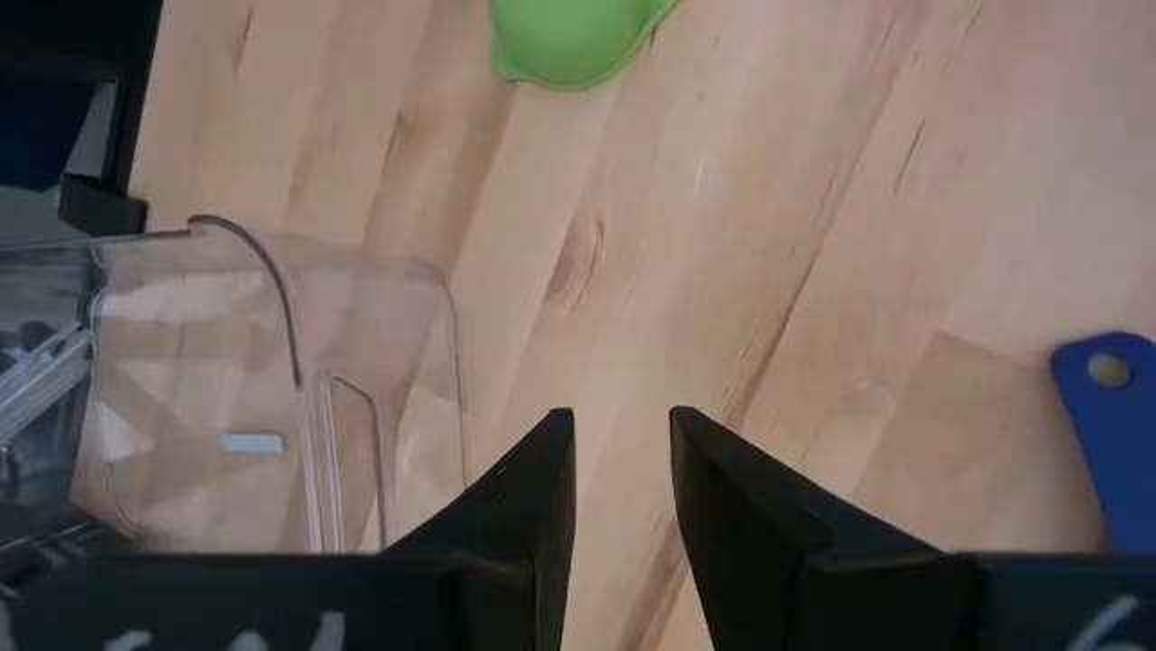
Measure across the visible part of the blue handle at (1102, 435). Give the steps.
Physical size ≈ 5.6 cm
Opposite edges: (1102, 335), (1102, 514)
Size in the image = 514 - 335 = 179 px
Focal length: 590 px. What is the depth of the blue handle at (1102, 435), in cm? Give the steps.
Depth = focal length * physical size / size in the image = 590 * 5.6 / 179 = 18.5 cm
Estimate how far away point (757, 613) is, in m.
0.07
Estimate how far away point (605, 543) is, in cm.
25.1
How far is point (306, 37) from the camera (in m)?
0.27
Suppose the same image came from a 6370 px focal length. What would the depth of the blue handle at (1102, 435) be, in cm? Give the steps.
Depth = focal length * physical size / size in the image = 6370 * 5.6 / 179 = 199.3 cm
